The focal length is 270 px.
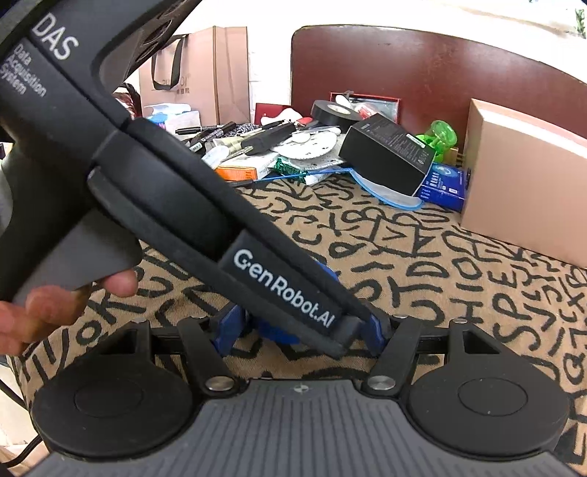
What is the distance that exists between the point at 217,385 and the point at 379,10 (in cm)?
60.2

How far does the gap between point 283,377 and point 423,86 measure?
50.4 cm

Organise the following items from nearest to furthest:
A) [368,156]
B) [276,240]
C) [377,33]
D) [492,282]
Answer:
[276,240] → [492,282] → [368,156] → [377,33]

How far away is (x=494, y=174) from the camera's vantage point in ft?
0.679

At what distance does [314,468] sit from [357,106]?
456 millimetres

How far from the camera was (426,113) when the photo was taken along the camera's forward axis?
43.2 cm

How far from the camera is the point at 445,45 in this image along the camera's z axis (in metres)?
0.345

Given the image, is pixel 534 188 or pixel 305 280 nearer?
pixel 305 280

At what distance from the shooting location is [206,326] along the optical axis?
0.093 m

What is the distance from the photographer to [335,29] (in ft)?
1.395

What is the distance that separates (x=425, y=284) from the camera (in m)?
0.184

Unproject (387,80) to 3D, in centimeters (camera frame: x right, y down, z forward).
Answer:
(16.1, -29.8, 43.4)

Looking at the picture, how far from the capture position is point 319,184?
0.327m

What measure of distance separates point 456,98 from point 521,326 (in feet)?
1.363

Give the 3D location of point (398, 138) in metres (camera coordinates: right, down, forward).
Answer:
(0.118, -0.124, 0.306)

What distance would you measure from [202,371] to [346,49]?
0.566m

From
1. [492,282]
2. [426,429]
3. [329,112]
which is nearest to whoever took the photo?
[426,429]

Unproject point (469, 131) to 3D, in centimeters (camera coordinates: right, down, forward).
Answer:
(25.2, -16.3, 33.3)

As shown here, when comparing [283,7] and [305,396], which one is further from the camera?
[283,7]

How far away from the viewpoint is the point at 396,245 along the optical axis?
0.733 feet

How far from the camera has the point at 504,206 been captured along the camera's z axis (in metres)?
0.216

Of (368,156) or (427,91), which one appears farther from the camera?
(427,91)

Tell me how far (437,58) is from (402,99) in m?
0.111
